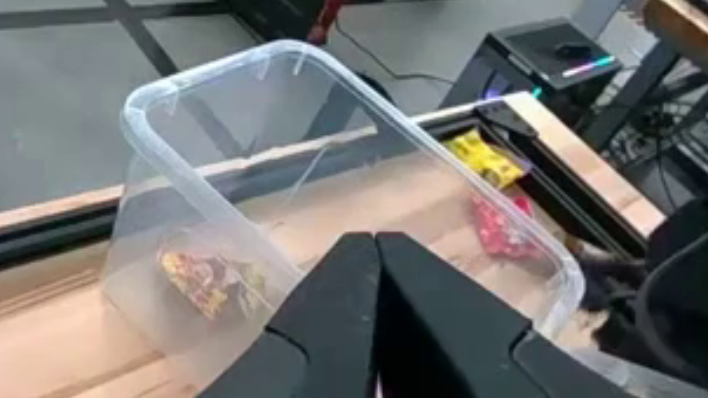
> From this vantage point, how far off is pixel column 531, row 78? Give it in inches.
78.8 inches
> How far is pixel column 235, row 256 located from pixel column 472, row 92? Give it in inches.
71.9 inches
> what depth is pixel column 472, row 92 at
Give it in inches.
84.7 inches
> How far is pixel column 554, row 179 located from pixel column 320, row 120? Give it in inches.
15.2 inches
